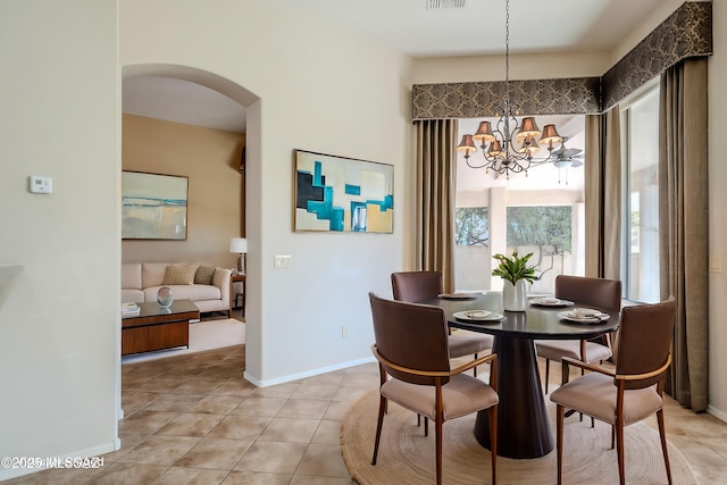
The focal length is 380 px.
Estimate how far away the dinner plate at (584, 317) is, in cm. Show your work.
Endpoints: (558, 315), (609, 317)
Real size ≈ 28.3 cm
Size in pixels = sqrt((609 - 558)^2 + (317 - 315)^2) = 51 px
Depth = focal length * real size / size in pixels = 380 * 28.3 / 51 = 210.9 cm
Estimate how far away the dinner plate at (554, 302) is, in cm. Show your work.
Endpoints: (529, 301), (574, 303)
Real size ≈ 30.6 cm
Size in pixels = sqrt((574 - 529)^2 + (303 - 301)^2) = 45 px
Depth = focal length * real size / size in pixels = 380 * 30.6 / 45 = 258.4 cm
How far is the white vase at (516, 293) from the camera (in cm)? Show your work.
Endpoints: (518, 279), (518, 312)
Real size ≈ 20.1 cm
Size in pixels = 312 - 279 = 33 px
Depth = focal length * real size / size in pixels = 380 * 20.1 / 33 = 231.5 cm
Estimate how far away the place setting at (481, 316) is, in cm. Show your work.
Endpoints: (453, 315), (503, 316)
Real size ≈ 28.2 cm
Size in pixels = sqrt((503 - 453)^2 + (316 - 315)^2) = 50 px
Depth = focal length * real size / size in pixels = 380 * 28.2 / 50 = 214.3 cm
